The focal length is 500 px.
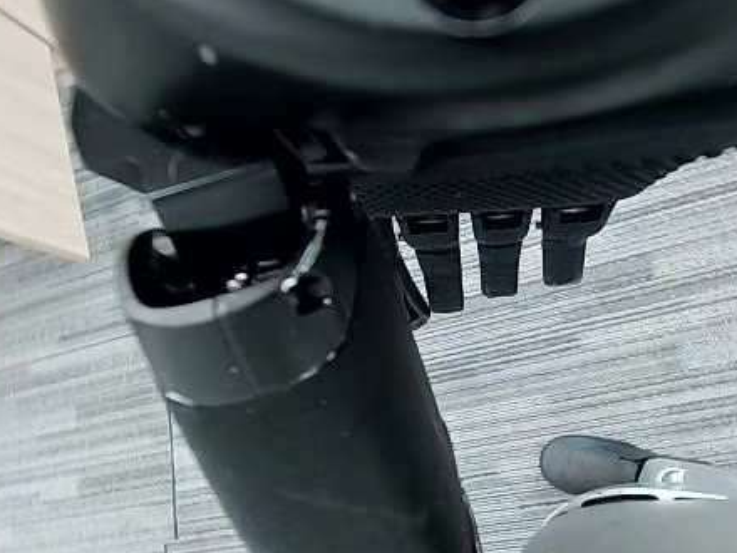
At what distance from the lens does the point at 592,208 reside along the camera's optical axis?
10.2 cm

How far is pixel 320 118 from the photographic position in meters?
0.057

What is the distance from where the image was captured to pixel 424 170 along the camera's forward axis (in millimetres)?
68

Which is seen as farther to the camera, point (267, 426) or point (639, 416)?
point (639, 416)

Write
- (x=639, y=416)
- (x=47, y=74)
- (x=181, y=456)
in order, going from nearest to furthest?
1. (x=639, y=416)
2. (x=181, y=456)
3. (x=47, y=74)

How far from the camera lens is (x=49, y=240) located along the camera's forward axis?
2.673 feet

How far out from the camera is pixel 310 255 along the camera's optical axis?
0.065 m

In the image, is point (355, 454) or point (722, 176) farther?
point (722, 176)

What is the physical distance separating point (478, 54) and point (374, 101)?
0.011 metres

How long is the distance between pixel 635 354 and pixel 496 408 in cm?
17.6

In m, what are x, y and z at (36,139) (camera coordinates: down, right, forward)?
(-0.204, -0.504, 0.878)

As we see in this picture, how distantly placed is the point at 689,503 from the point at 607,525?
29 millimetres

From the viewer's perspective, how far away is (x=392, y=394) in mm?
74

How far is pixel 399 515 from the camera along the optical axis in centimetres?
7.8

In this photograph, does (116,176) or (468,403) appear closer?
(116,176)

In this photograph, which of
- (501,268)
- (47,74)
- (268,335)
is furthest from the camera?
(47,74)

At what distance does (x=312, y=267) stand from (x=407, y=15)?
29mm

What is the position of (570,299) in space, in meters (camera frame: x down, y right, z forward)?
(0.027, 0.248, 0.598)

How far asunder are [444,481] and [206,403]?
43mm

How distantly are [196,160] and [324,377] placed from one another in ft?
0.100

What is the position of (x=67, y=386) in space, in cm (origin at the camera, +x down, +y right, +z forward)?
(18.5, -49.0, 89.0)

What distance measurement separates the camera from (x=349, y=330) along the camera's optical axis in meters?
0.068

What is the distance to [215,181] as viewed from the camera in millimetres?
67
